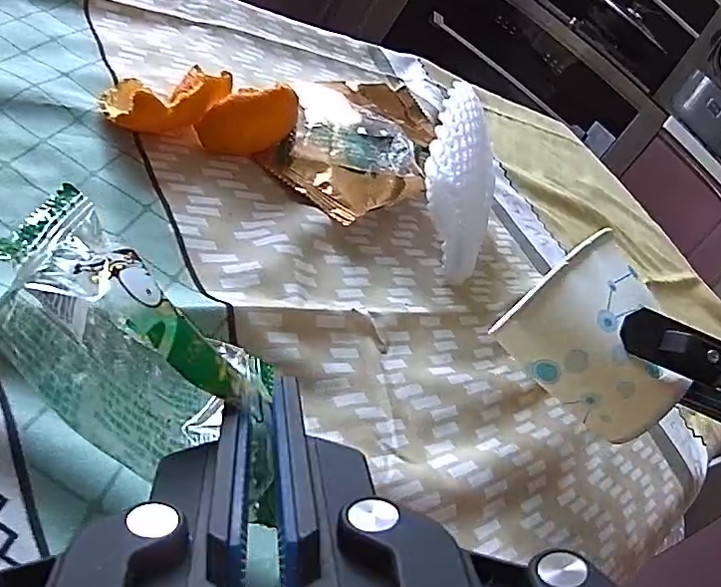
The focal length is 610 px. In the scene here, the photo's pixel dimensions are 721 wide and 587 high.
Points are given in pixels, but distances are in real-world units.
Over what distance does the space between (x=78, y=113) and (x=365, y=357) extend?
0.572 ft

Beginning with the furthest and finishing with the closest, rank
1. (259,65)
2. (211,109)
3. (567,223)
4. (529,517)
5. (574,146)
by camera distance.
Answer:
(574,146), (567,223), (259,65), (211,109), (529,517)

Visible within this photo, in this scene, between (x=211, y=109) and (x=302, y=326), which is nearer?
(x=302, y=326)

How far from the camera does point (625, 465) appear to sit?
1.099ft

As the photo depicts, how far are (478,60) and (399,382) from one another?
1.73 metres

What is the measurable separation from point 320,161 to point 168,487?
0.26m

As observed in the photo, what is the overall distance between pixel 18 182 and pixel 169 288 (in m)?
0.07

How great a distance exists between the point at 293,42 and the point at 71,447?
15.59 inches

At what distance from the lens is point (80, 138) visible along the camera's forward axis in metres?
0.25

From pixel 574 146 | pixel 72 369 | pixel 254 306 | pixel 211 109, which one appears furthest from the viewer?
pixel 574 146

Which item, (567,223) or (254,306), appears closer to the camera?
(254,306)

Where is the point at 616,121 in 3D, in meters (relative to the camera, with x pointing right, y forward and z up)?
(0.808, 1.726, 0.505)

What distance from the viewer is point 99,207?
22.7 centimetres

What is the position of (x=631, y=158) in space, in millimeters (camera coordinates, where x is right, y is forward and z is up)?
(841, 1713, 385)

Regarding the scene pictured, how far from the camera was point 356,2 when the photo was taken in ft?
5.56

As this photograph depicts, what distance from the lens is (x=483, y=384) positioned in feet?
0.97

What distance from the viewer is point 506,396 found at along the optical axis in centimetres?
30.2

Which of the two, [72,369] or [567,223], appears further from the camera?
[567,223]

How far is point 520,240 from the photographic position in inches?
17.97

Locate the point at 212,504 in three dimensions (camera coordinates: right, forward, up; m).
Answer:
(-0.020, 0.084, -0.031)

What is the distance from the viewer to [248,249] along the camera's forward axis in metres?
0.27

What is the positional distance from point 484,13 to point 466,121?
5.286ft

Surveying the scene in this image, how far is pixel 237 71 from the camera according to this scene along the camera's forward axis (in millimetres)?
383
